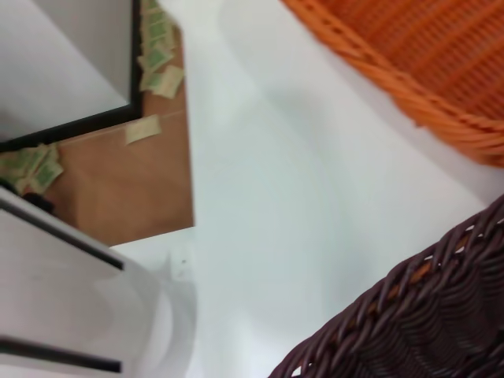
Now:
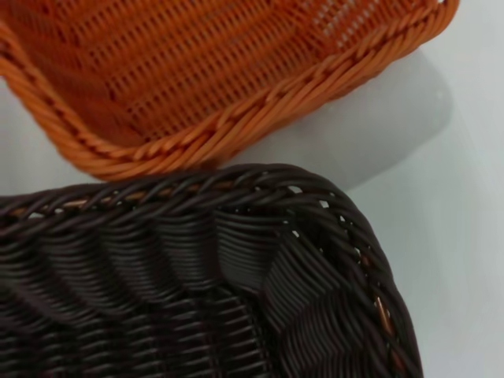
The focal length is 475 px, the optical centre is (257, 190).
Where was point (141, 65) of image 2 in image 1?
[445, 66]
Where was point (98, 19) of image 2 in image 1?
[397, 33]
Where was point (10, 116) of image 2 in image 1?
[333, 126]
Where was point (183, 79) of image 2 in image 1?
[490, 72]
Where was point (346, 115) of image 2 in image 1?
out of view
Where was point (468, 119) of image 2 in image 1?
out of view
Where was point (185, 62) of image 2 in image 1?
[489, 56]
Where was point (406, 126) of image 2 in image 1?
out of view
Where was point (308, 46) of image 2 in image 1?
out of view
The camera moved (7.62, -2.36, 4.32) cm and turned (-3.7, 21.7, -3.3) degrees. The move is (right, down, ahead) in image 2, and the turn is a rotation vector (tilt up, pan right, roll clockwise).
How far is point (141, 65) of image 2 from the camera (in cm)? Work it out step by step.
Same point in image 1: (445, 66)
Lens distortion: small
Corrected for the turn = (445, 66) rotated by (3.7, -21.7, 3.3) degrees = (265, 48)
Parallax in x = 265 - 141 = 124 px
Pixels from centre = 265 - 257 = 8 px
Depth = (focal length * move right - pixels from centre * move ahead) / parallax = (475 * 7.62 - 8 * 4.32) / 124 = (3619.5 - 34.56) / 124 = 3584.94 / 124 = 28.9 cm
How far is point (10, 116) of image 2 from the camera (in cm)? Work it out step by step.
Same point in image 1: (333, 126)
Lens distortion: small
Corrected for the turn = (333, 126) rotated by (3.7, -21.7, 3.3) degrees = (155, 93)
Parallax in x = 155 - 10 = 145 px
Pixels from centre = 155 - 257 = -102 px
Depth = (focal length * move right - pixels from centre * move ahead) / parallax = (475 * 7.62 - (-102) * 4.32) / 145 = (3619.5 - (-440.64)) / 145 = 4060.14 / 145 = 28.0 cm
